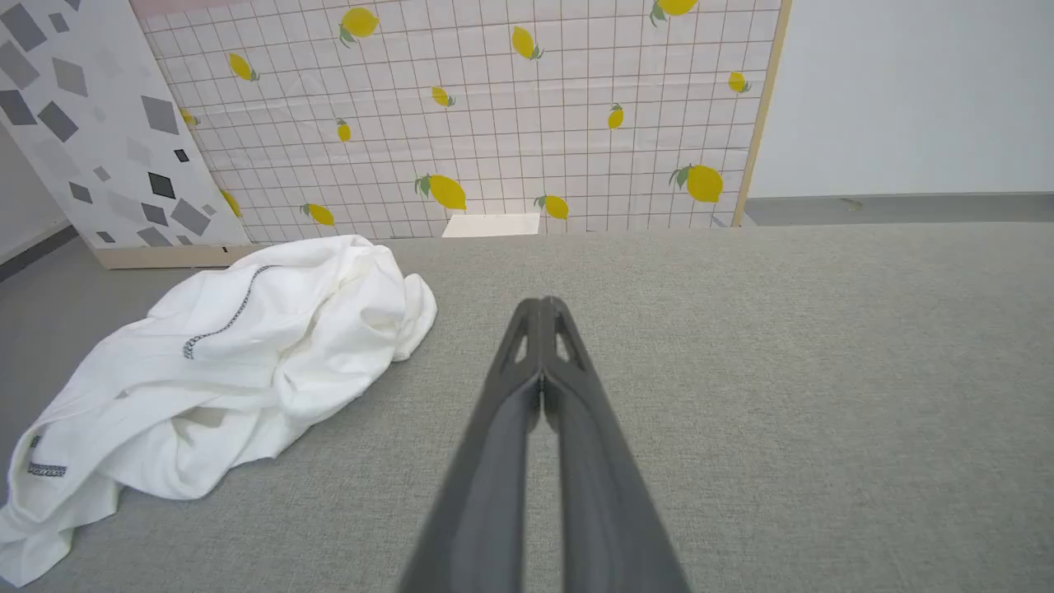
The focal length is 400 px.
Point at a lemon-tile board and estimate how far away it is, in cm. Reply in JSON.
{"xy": [389, 114], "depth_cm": 85.2}
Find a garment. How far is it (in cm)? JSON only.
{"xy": [265, 343], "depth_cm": 22.8}
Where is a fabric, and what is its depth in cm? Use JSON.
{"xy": [821, 355], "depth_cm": 27.0}
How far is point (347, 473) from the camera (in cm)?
23.1
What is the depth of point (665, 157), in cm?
86.7
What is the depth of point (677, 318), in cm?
31.2
